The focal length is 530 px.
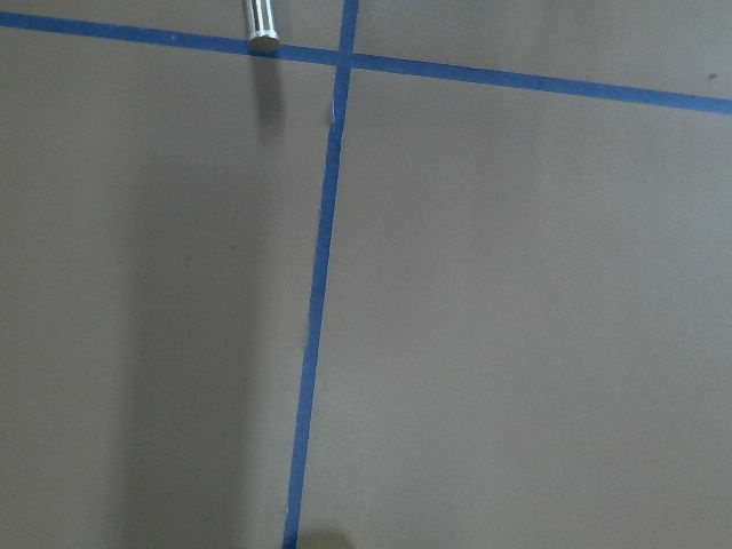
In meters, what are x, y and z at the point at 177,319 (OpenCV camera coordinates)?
(-0.132, 0.033, 0.368)

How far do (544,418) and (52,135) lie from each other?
396mm

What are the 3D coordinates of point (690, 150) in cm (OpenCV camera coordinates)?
(23.0, -8.7, 37.6)

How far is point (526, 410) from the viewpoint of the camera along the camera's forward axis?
378 mm

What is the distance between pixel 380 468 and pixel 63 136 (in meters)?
0.318

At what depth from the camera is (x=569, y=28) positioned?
14.59 inches

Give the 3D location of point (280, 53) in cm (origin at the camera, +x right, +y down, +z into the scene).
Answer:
(-6.0, -15.1, 36.4)

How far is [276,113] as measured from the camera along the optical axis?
36.6 centimetres

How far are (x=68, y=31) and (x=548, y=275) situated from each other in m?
0.372

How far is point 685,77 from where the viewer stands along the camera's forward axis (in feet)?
1.229

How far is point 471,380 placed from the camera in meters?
0.376

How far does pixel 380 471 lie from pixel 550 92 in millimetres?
294

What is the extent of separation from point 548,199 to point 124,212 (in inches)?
11.65

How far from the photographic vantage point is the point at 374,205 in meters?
0.370

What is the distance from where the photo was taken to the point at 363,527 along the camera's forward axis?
1.238ft

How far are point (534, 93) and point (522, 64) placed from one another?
2.2cm

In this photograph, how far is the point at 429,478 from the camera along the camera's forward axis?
1.239 feet

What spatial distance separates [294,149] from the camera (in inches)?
14.44
